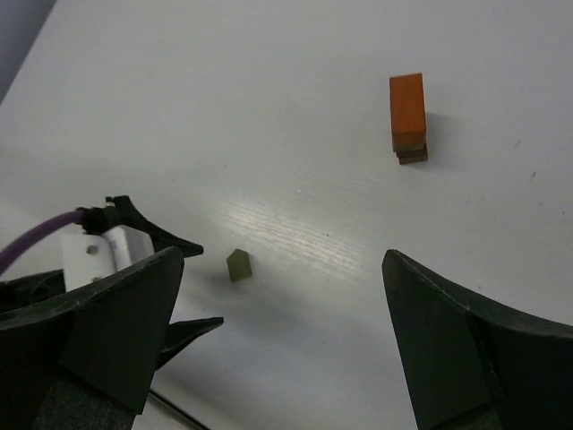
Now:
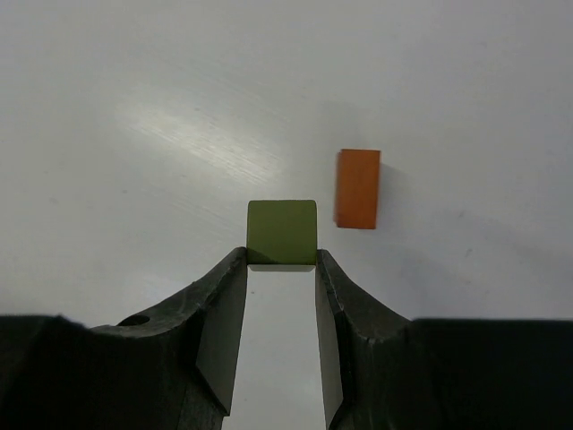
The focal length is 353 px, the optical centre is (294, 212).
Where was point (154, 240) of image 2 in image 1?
[242, 202]
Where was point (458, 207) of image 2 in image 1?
[510, 138]
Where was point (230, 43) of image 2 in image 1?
[301, 54]
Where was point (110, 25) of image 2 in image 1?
[218, 60]
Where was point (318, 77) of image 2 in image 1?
[368, 63]
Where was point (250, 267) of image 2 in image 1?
on the gripper
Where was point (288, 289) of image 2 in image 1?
[357, 230]
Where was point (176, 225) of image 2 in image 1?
[260, 187]
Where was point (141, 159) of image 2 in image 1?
[235, 142]
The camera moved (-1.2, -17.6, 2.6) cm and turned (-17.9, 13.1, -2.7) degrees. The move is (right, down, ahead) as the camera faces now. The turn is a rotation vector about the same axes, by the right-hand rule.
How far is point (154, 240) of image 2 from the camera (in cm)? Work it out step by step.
Match in image 1: (242, 202)
Lens distortion: small
With the camera's turn undone = (242, 202) rotated by (17.9, -13.1, 2.7) degrees = (152, 77)
Shift in y = 77 − 240 = -163 px
Pixels from centre = 77 − 212 = -135 px
Depth = (focal length × move down − pixels from centre × move ahead) ÷ shift = (353 × (-17.6) − (-135) × 2.6) ÷ (-163) = (-6212.8 − (-351)) ÷ (-163) = -5861.8 ÷ (-163) = 36.0 cm
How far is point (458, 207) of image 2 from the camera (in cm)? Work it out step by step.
Match in image 1: (510, 138)
Lens distortion: small
With the camera's turn undone = (510, 138) rotated by (17.9, -13.1, 2.7) degrees = (434, 35)
Shift in y = 35 − 207 = -172 px
Pixels from centre = 35 − 212 = -177 px
Depth = (focal length × move down − pixels from centre × move ahead) ÷ shift = (353 × (-17.6) − (-177) × 2.6) ÷ (-172) = (-6212.8 − (-460.2)) ÷ (-172) = -5752.6 ÷ (-172) = 33.4 cm
